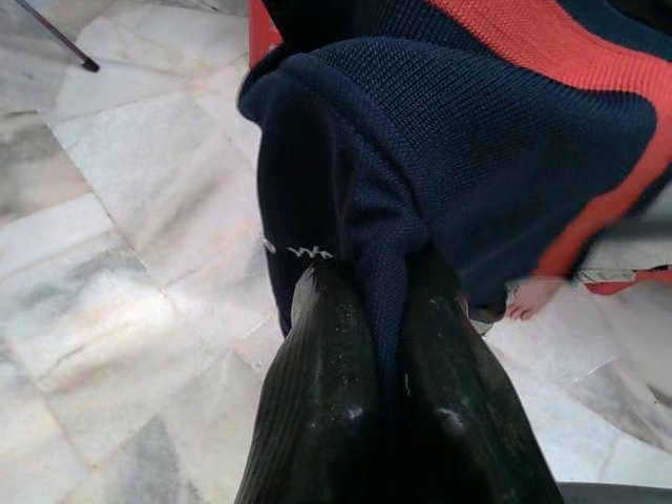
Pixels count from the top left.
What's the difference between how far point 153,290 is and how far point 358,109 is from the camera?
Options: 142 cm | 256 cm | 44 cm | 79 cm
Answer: 79 cm
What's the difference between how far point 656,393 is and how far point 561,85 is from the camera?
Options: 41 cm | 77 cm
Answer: 77 cm
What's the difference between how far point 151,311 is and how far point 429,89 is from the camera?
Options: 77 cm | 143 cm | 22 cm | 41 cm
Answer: 77 cm
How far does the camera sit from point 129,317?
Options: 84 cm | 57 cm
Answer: 84 cm
